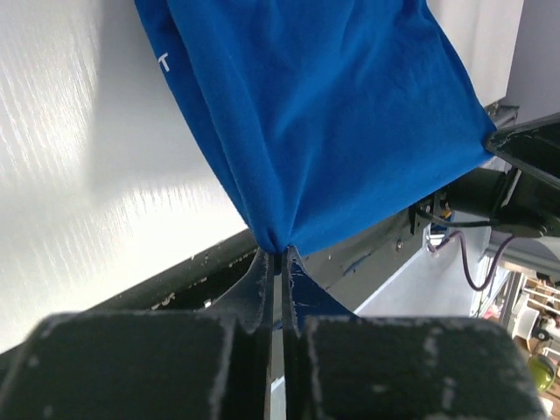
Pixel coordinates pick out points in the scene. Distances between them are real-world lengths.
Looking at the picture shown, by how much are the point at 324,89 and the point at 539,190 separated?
0.992 feet

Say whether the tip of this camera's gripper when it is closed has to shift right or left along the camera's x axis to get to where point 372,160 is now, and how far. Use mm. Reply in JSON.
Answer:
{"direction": "right", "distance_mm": 57}

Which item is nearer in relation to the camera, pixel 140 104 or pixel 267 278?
pixel 267 278

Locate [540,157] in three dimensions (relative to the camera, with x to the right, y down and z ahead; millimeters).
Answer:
(202, -39, 260)

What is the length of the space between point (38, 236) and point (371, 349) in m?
0.165

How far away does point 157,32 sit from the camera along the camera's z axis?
147 mm

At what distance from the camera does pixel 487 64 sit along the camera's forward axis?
0.477 meters

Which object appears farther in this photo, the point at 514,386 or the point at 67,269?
the point at 67,269

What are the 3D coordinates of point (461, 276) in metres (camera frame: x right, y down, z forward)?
(0.351, 0.133, 0.651)

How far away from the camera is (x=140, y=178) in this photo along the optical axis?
0.176m

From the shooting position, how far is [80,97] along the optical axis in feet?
0.487

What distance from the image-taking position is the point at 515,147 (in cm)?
26.2

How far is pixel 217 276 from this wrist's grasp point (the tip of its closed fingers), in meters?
0.096

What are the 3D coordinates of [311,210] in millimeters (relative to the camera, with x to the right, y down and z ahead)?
(15, 1, 160)

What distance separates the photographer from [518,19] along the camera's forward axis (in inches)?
20.50

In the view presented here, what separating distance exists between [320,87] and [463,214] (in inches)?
15.97

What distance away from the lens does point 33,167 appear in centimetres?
14.3

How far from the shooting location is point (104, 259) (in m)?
0.173

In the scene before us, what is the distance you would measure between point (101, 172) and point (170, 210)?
0.139ft

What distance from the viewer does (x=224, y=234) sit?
0.225m

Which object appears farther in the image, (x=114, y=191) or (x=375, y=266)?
(x=375, y=266)

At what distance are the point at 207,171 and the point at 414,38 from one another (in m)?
0.192

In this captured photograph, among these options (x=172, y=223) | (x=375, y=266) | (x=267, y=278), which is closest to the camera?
(x=267, y=278)

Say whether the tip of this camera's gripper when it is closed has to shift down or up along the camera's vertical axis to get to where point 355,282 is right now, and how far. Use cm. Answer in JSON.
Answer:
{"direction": "down", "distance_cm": 6.0}

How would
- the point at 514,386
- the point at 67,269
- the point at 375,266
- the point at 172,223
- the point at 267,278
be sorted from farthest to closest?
1. the point at 375,266
2. the point at 172,223
3. the point at 67,269
4. the point at 267,278
5. the point at 514,386

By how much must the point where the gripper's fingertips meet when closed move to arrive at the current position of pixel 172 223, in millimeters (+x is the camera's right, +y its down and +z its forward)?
(-60, -9, 46)

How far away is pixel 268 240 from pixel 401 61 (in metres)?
0.190
